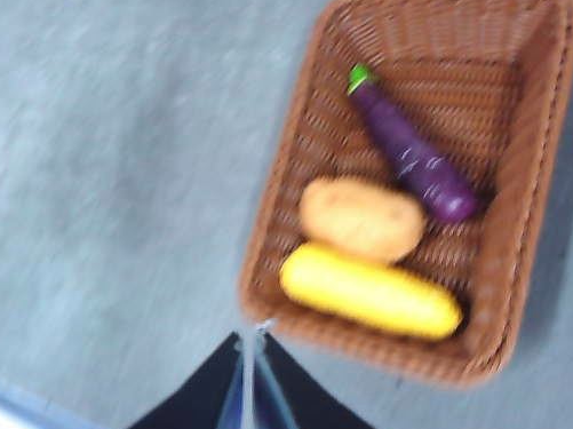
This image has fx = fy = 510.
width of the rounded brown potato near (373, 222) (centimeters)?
Roughly 5.3 cm.
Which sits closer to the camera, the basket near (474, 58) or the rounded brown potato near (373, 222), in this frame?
The rounded brown potato is closest.
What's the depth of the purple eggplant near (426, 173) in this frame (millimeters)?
Its depth is about 373 mm.
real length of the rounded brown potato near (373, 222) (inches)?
Looks like 3.6 in.
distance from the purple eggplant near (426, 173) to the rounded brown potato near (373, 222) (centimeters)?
That's roughly 5.3 cm.
